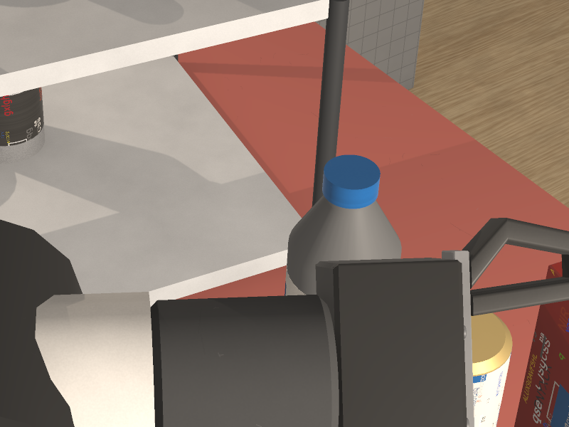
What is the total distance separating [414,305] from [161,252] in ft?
1.46

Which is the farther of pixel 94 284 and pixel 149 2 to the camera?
pixel 94 284

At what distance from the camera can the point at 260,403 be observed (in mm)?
529

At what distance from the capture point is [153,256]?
38.03 inches

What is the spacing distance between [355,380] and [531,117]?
5.794ft

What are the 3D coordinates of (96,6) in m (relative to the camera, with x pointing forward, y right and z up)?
(0.846, -0.106, 0.116)

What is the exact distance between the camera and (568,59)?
7.831ft

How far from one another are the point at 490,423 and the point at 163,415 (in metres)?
0.29

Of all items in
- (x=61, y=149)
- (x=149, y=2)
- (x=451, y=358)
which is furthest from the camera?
(x=61, y=149)

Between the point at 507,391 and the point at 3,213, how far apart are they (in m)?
0.35

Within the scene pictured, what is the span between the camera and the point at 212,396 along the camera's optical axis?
1.729 ft

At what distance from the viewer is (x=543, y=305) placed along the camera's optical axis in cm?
77.2

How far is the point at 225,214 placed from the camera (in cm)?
100.2

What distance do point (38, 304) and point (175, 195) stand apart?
479mm

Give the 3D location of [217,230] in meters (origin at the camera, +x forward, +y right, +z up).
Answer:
(0.989, -0.044, -0.011)

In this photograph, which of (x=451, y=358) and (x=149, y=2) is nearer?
(x=451, y=358)

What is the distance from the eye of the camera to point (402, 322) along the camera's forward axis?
542mm

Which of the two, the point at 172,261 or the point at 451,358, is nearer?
the point at 451,358

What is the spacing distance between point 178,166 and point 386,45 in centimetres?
120.3

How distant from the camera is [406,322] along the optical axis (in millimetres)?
542

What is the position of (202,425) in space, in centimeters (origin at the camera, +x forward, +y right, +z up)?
(52.9, -2.9, -7.5)

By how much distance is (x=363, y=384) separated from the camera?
540 millimetres

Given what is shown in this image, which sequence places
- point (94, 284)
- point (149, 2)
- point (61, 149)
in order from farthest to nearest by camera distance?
point (61, 149) → point (94, 284) → point (149, 2)
